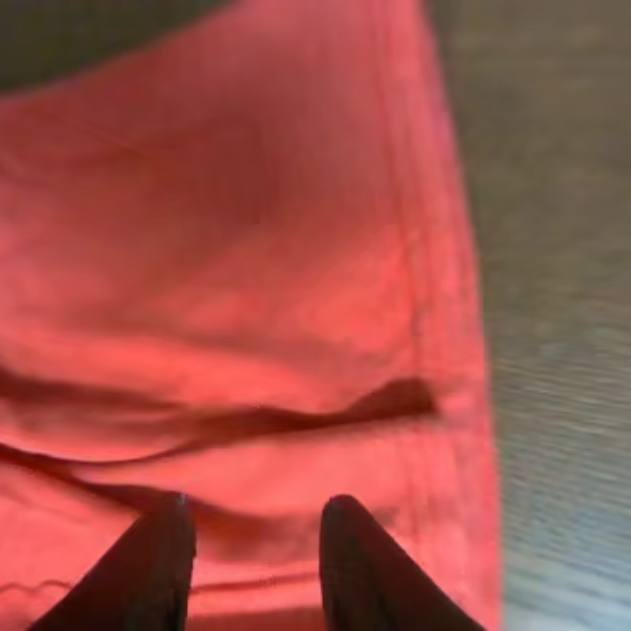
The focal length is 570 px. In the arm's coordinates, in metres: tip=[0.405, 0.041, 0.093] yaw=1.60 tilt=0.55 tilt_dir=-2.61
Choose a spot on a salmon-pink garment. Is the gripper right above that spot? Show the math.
Salmon-pink garment: at (109, 297)
Spot straight below the gripper: (342, 430)
Error right in the image ≈ -0.093 m
Error up in the image ≈ 0.048 m
Image right, in the arm's axes = (cos(yaw), sin(yaw)) = (cos(1.60), sin(1.60)) = (-0.029, 1.000)
Image up, in the arm's axes = (-sin(yaw), cos(yaw)) = (-1.000, -0.029)
Move = error right × image right + error up × image up = -0.093 × (-0.029, 1.000) + 0.048 × (-1.000, -0.029) = (-0.045, -0.094) m
New position = tip + move = (0.405, 0.041) + (-0.045, -0.094) = (0.360, -0.053) m
Length of the move = √((-0.045)² + (-0.094)²) = 0.104 m
Lined up (within 0.02 m)? 0.104 ≥ 0.02, so no
